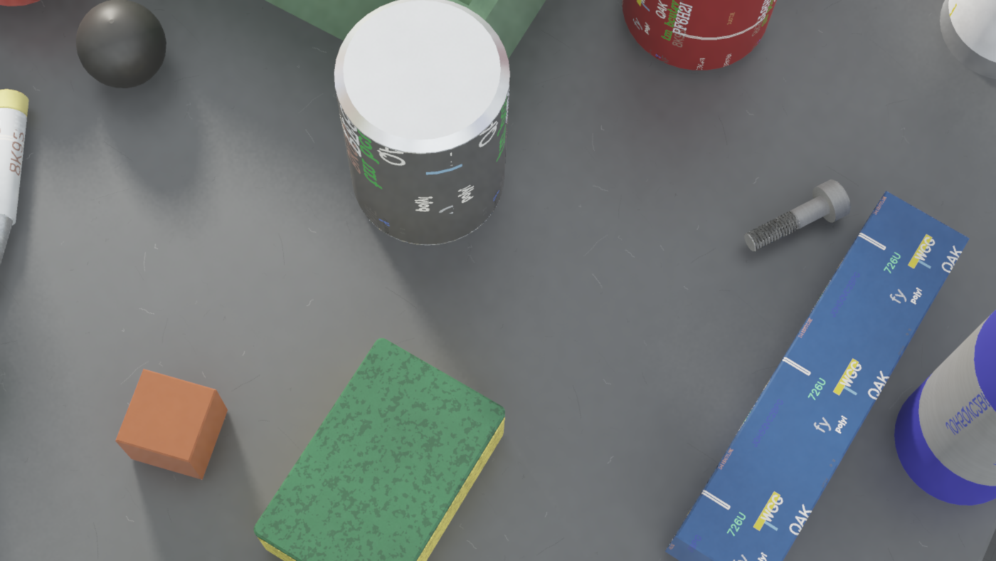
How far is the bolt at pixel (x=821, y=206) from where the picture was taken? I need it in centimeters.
70.7 centimeters

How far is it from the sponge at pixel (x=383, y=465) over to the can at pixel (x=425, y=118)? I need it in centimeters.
14.9 centimeters

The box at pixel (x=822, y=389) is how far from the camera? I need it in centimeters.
65.1 centimeters

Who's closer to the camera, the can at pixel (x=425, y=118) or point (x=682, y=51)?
the can at pixel (x=425, y=118)

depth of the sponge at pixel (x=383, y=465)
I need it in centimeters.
63.5 centimeters

